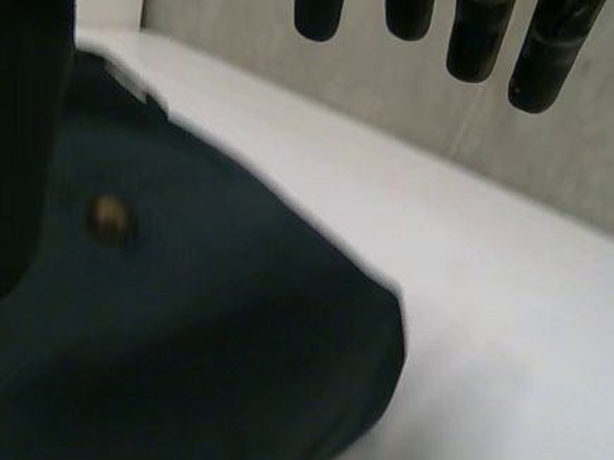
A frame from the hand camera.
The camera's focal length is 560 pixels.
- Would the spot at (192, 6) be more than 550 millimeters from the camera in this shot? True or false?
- true
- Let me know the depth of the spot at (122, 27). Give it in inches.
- I'd say 35.1 inches.
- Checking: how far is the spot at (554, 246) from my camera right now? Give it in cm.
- Maybe 52.9 centimeters.
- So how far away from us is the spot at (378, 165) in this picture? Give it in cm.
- I'd say 61.3 centimeters.
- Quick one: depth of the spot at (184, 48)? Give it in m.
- 0.863 meters from the camera.
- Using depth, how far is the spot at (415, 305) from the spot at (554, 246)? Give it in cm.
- 23.1 centimeters
